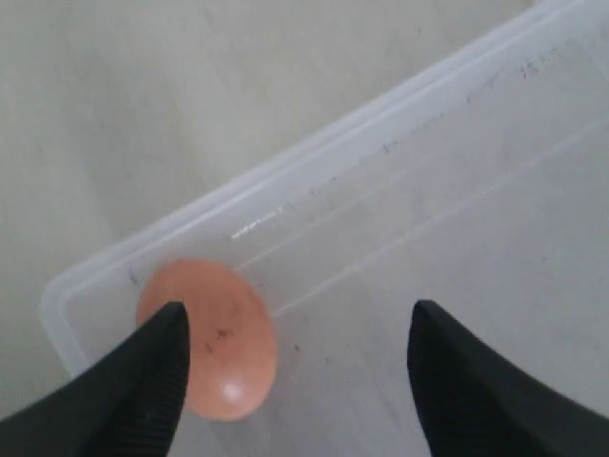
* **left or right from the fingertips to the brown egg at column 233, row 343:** Left.
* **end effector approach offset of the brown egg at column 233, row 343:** 1.8 centimetres.
